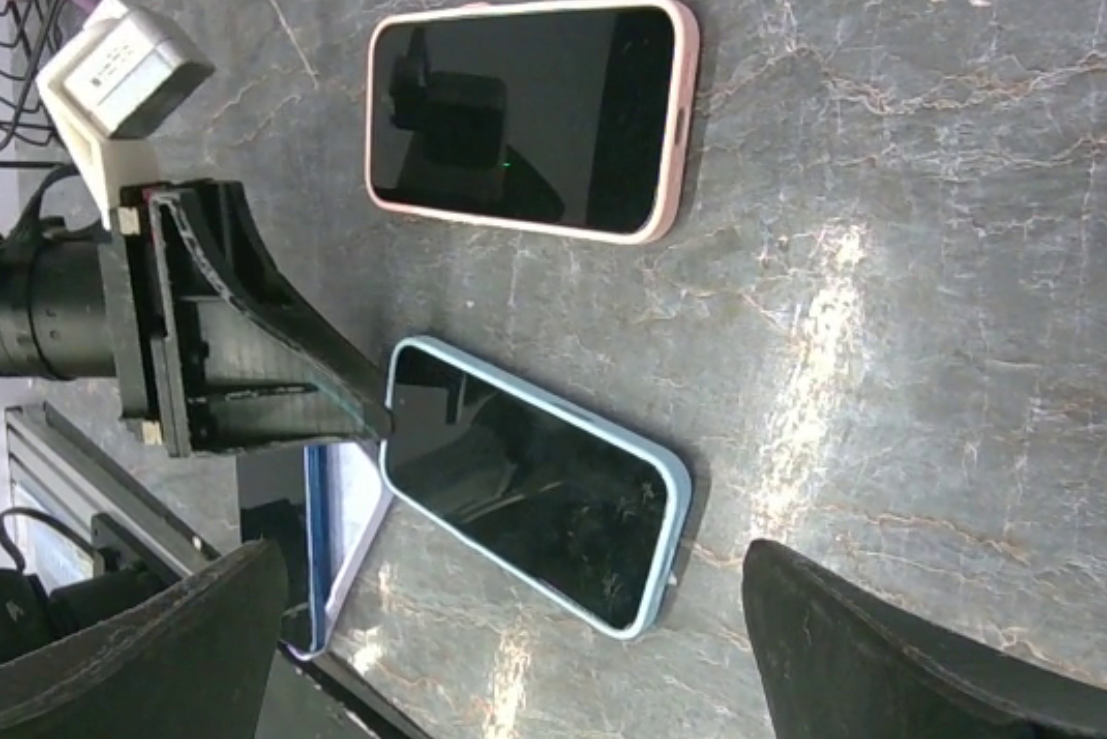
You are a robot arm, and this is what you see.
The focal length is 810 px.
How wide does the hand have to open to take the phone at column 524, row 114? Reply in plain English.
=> Looks like 0.076 m.
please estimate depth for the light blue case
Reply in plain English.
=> Depth: 0.274 m.
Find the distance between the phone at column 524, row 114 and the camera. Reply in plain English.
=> Depth: 0.289 m.
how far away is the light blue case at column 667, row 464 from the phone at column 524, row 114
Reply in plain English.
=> 0.135 m
